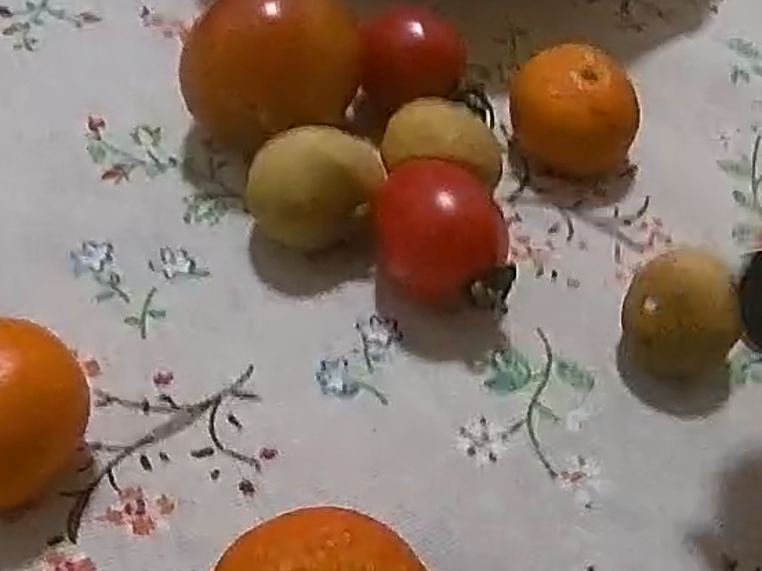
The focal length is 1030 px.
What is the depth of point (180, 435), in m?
0.20
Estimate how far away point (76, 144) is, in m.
0.25
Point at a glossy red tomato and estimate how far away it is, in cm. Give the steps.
Pixel: (442, 235)
Opposite edges: (438, 159), (443, 304)
Size in the image = √((443 − 438)² + (304 − 159)²) = 145 px
Actual size ≈ 3.0 cm
Depth = focal length × actual size ÷ size in the image = 1030 × 3.0 ÷ 145 = 21.3 cm
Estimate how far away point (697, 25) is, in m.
0.29
